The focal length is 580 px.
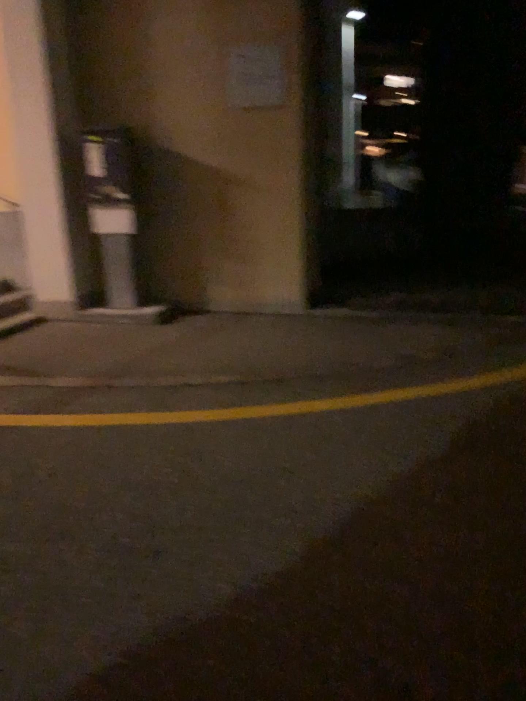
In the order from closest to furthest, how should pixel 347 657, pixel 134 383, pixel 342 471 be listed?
pixel 347 657 → pixel 342 471 → pixel 134 383

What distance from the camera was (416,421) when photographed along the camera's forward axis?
11.3ft

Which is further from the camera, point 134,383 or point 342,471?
point 134,383

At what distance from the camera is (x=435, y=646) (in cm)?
185

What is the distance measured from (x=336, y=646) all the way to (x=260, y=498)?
0.89 m

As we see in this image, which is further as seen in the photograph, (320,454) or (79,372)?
(79,372)

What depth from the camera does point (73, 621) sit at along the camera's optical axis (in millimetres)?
1956

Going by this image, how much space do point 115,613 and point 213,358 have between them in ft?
8.67

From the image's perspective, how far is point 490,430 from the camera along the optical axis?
334cm

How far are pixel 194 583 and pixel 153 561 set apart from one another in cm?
21

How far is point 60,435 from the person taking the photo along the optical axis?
3.29 m

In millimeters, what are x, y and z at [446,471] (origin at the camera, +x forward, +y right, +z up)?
(2906, 918, -638)

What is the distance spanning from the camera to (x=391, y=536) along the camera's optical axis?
2.40 meters

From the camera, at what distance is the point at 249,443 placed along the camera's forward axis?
3201mm

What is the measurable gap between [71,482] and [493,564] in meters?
1.90

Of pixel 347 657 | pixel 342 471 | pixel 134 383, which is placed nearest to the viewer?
pixel 347 657

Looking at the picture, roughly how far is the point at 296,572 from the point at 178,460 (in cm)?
104

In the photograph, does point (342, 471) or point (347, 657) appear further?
point (342, 471)

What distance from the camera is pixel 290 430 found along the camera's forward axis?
337cm

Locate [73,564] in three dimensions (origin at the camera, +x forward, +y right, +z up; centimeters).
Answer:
(223, -72, -85)

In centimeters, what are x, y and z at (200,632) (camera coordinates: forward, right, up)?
(191, -20, -95)

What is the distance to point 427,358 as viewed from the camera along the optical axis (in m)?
4.47

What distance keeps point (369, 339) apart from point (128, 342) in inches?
79.5
